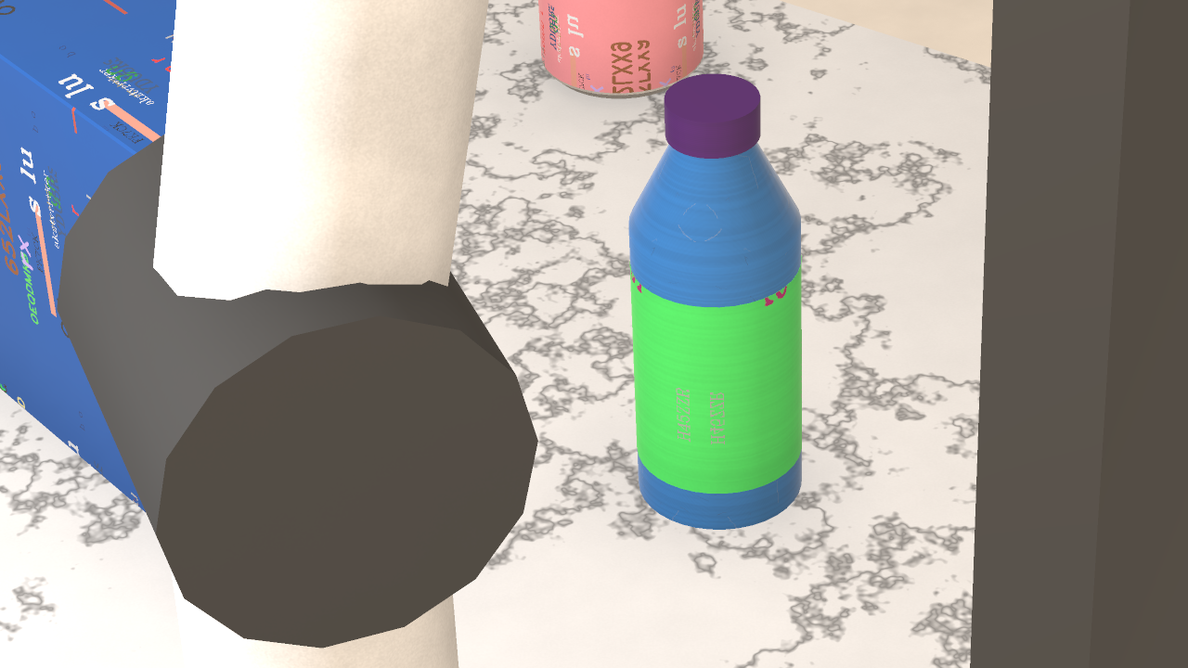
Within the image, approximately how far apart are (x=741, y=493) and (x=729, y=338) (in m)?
0.062

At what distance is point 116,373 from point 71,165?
0.232 metres

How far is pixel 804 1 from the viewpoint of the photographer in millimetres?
3005

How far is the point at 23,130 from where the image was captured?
1.057 meters

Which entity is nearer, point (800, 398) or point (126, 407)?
point (126, 407)

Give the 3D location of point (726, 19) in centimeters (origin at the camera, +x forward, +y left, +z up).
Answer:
(136.6, -5.5, 13.1)

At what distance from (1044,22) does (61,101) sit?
2.098 feet

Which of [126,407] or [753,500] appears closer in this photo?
[126,407]

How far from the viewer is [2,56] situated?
3.443ft

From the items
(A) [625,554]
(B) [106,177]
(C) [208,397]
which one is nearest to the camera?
(C) [208,397]

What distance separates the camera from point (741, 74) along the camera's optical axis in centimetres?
132.7

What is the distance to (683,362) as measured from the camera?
1.048 m

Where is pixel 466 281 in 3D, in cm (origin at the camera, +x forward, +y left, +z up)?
(121.1, 4.7, 1.9)

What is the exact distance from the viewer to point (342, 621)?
0.827 meters

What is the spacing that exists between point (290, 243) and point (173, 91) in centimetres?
4.8

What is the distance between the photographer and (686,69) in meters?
1.317

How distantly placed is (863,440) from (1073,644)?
641mm

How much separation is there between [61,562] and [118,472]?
4.1 centimetres

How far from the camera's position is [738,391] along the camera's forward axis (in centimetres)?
105.2

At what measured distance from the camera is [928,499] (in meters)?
1.092

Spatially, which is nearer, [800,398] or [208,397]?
[208,397]

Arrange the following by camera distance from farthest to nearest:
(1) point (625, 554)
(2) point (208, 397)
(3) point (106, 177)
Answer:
(1) point (625, 554), (3) point (106, 177), (2) point (208, 397)

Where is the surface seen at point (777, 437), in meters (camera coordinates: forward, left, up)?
(1.070, -0.060, -0.034)
